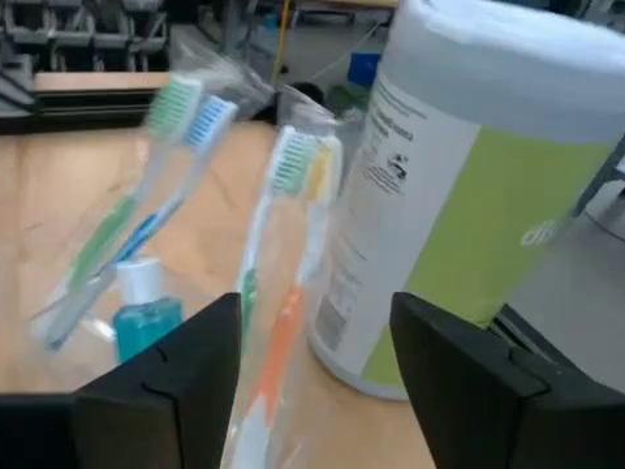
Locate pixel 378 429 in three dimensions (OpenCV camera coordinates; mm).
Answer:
(39, 117, 255)

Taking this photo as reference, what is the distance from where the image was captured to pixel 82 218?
1.128ft

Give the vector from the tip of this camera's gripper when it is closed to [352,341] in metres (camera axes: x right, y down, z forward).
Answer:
(0.022, 0.044, 0.140)

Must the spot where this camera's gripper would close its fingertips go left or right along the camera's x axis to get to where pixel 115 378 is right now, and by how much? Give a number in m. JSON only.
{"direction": "left", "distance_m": 0.030}

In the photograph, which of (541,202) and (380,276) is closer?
(541,202)

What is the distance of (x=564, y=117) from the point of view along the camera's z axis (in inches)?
6.22

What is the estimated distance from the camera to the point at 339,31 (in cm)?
402.9

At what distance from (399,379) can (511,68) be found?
0.176 metres

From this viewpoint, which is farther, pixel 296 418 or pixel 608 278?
pixel 608 278

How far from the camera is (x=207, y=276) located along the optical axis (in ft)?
1.060

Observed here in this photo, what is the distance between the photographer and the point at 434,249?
19.7 cm

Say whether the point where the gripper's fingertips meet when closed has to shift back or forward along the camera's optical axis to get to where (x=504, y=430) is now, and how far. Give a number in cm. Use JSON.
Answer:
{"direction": "back", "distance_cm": 4.5}

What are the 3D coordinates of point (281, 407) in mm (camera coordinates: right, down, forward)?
(-19, 104, 253)

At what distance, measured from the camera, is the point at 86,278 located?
207mm

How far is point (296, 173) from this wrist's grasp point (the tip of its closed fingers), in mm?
86

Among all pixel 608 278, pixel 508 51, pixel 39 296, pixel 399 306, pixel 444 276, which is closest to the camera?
pixel 399 306

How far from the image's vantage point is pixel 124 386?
0.058 metres

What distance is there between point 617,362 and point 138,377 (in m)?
1.966

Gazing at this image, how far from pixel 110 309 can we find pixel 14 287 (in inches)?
2.73

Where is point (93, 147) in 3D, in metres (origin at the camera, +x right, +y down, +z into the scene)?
(-0.235, -0.093, 0.432)

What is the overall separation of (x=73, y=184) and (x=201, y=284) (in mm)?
175

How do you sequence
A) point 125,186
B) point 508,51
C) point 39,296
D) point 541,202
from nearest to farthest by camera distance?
point 508,51 < point 541,202 < point 39,296 < point 125,186

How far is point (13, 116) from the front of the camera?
0.412 metres

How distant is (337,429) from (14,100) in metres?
0.451

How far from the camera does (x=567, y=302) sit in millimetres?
1829

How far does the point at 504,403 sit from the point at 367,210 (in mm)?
147

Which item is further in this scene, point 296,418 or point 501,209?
point 296,418
